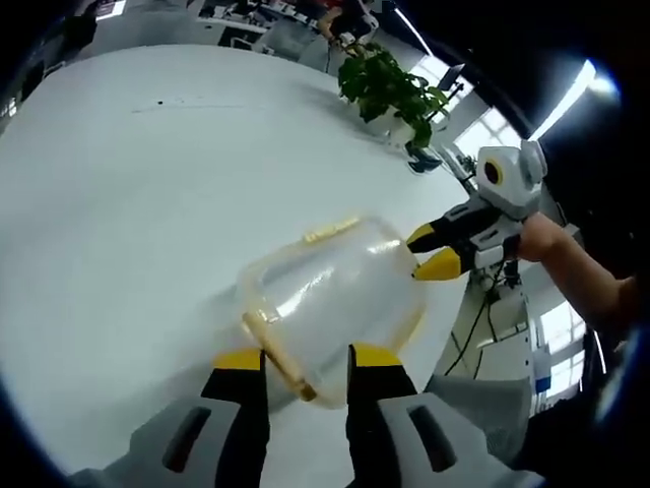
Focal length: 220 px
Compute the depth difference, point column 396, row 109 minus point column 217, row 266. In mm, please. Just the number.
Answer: 330
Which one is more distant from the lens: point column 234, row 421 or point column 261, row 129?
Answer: point column 261, row 129
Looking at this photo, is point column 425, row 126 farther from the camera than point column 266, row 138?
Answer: yep
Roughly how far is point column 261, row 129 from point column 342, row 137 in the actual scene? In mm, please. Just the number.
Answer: 210
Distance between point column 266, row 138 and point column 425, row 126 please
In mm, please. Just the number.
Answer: 496
